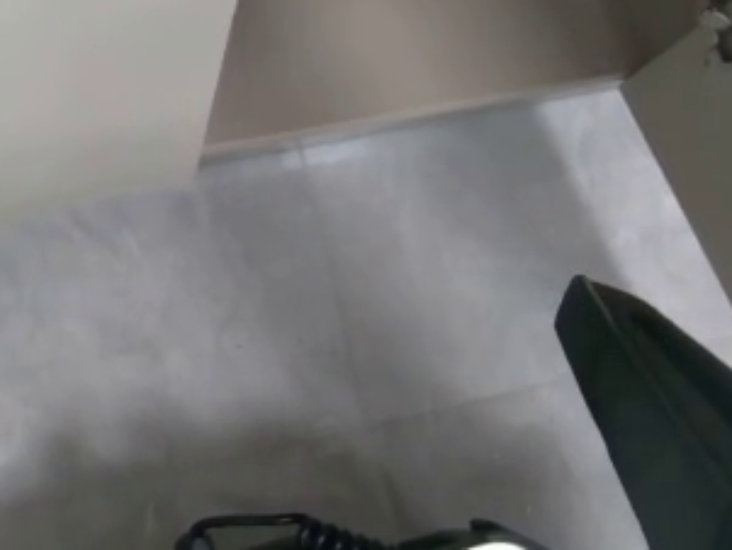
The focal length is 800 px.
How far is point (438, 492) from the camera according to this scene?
749mm

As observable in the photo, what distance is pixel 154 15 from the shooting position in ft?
1.228

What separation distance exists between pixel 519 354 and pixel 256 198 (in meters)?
0.295

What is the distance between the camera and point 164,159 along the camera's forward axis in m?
0.564

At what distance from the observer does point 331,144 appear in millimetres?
799

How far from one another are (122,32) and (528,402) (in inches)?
21.66

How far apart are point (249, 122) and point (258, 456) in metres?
0.291

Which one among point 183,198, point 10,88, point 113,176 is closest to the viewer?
point 10,88

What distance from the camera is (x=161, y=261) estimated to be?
0.713 m

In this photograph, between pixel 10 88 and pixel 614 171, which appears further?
pixel 614 171

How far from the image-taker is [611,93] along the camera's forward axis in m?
0.911

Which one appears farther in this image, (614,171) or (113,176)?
(614,171)

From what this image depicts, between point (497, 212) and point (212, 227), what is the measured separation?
287 mm

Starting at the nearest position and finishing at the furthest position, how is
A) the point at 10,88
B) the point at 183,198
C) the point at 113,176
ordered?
1. the point at 10,88
2. the point at 113,176
3. the point at 183,198

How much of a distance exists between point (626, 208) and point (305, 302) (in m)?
0.355

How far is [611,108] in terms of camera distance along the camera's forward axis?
2.988ft

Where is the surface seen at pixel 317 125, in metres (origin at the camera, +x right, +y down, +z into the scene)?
(-0.043, -0.122, 0.669)

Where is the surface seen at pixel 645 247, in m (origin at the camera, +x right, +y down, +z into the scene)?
(0.276, -0.025, 0.875)

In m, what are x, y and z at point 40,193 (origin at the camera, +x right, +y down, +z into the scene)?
(-0.237, -0.061, 0.553)

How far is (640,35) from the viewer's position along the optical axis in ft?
2.482

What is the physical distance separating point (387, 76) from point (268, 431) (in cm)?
32.5

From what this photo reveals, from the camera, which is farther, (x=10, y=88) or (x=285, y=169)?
(x=285, y=169)

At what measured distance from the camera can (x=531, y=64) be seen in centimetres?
74.3
